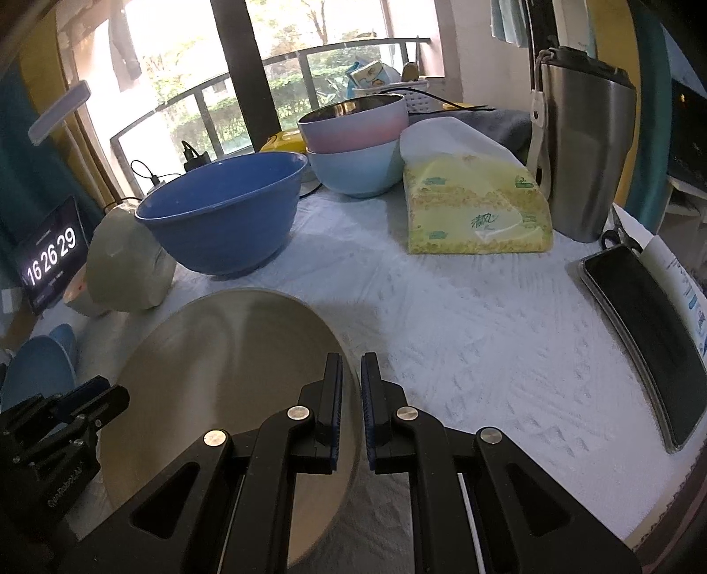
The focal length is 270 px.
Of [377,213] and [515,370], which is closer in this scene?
[515,370]

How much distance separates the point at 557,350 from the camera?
0.126 metres

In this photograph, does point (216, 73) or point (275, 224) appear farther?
point (216, 73)

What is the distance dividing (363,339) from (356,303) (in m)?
0.031

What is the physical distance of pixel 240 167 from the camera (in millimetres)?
264

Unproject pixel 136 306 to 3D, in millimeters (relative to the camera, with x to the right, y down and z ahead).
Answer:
(-215, 18, 212)

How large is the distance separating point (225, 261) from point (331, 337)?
0.118 metres

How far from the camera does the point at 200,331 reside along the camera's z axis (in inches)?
7.16

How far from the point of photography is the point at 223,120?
1482 mm

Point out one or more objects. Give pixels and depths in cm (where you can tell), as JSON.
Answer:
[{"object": "white tablecloth", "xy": [486, 331], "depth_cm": 15.0}, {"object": "big dark blue bowl", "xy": [221, 221], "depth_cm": 16.6}, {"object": "wide cream plate", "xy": [230, 375], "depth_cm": 16.4}, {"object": "blue plate", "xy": [40, 371]}, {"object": "pale green bowl", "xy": [124, 270], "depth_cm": 18.3}, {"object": "yellow tissue pack", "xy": [477, 217], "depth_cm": 18.3}]

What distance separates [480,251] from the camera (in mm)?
193

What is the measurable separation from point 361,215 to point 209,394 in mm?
215

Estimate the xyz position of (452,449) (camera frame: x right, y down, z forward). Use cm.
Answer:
(3.0, 4.7, 6.5)

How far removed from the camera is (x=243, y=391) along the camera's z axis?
0.510ft

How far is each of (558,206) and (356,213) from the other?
7.93 inches

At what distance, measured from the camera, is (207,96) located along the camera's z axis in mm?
1315

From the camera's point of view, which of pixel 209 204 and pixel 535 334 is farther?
pixel 209 204

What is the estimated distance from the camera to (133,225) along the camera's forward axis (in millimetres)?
190
